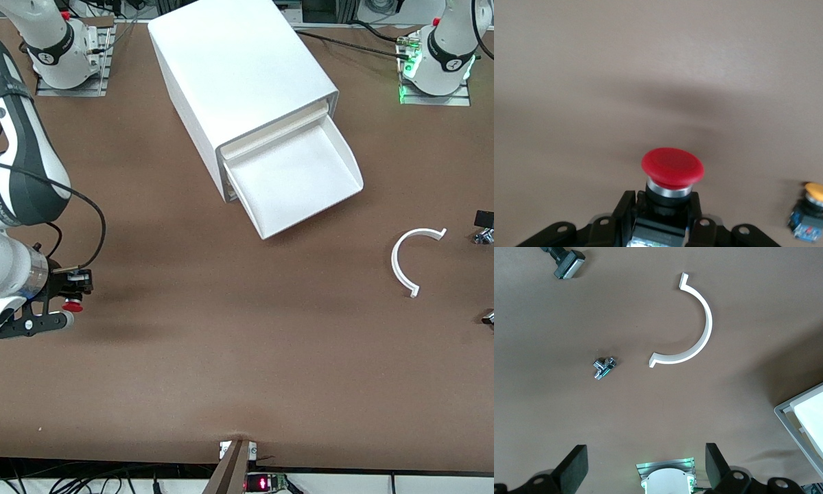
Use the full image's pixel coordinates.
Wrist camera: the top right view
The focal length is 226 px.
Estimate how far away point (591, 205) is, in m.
0.374
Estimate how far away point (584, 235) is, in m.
0.113
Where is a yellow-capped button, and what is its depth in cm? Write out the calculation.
Pixel: (812, 210)
Opposite edges: (799, 239), (822, 185)
Span in pixels = √((822 − 799)² + (239 − 185)²) = 59 px
Actual span ≈ 8.5 cm
Depth = focal length × actual span / span in pixels = 226 × 8.5 / 59 = 32.6 cm
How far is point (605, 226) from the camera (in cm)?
11.3
